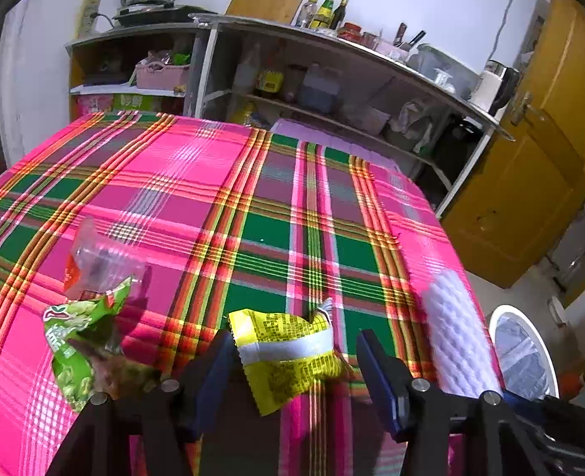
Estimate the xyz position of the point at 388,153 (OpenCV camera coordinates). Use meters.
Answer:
(0.463, -0.423, 1.150)

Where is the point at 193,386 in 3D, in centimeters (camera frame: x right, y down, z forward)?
(-3.4, 4.8, 7.1)

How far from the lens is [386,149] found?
44.45 inches

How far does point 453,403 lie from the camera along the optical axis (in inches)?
2.31

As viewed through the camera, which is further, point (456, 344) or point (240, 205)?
point (240, 205)

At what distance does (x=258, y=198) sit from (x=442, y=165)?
3.670 feet

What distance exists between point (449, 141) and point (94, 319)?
134.4 cm

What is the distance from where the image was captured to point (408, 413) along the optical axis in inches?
2.27

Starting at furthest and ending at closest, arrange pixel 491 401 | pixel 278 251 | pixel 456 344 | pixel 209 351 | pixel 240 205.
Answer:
pixel 240 205
pixel 278 251
pixel 456 344
pixel 209 351
pixel 491 401

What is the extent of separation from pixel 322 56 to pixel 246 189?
1024mm

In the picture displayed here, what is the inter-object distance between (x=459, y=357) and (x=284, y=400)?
0.107 m

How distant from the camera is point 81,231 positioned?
3.96 inches

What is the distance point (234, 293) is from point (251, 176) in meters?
0.141

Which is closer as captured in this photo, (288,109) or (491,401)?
(491,401)

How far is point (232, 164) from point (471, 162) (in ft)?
2.949

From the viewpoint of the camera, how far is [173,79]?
710 mm

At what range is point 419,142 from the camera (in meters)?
1.023

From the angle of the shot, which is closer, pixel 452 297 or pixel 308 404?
pixel 308 404

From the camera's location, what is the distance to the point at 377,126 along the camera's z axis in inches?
40.41

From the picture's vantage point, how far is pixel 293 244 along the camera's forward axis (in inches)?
7.80

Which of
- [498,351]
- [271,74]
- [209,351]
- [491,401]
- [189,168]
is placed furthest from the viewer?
[271,74]

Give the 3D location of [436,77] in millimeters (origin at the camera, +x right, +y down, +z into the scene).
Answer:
(471, -558, 643)

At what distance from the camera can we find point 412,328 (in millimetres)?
167
